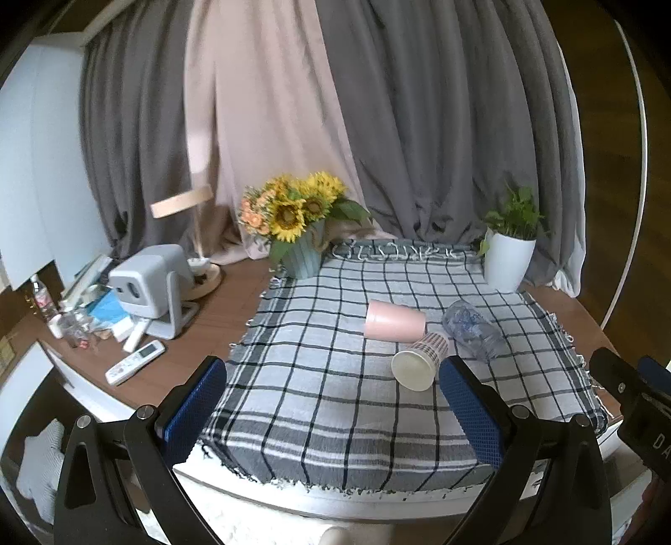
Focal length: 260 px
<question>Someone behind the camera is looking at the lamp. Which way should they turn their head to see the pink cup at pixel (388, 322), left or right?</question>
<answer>Right.</answer>
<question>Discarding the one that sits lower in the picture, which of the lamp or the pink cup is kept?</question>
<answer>The lamp.</answer>
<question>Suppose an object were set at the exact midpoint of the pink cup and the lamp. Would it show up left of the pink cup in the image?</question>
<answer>Yes.</answer>
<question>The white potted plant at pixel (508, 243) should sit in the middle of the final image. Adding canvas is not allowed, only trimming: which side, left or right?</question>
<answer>Left.</answer>
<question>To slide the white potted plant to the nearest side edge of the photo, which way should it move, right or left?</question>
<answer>Right.</answer>
